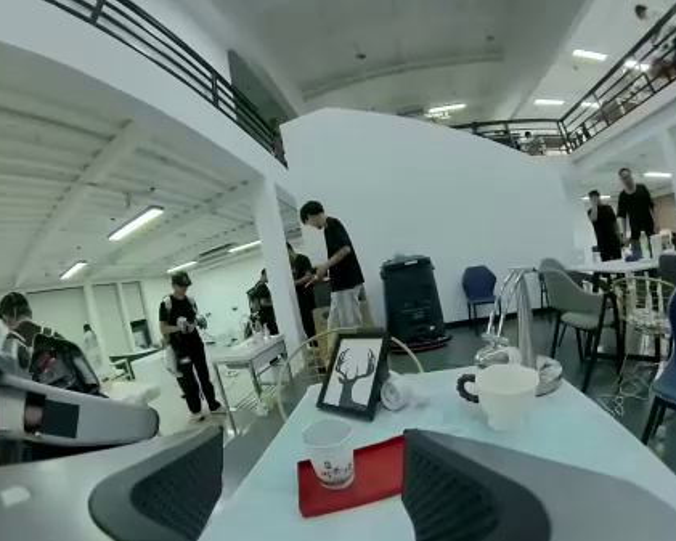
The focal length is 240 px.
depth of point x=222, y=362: 1.84 m
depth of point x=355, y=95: 4.90 m
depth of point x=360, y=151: 3.34 m
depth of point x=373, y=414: 0.43 m
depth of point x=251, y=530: 0.19 m
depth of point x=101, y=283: 3.87 m
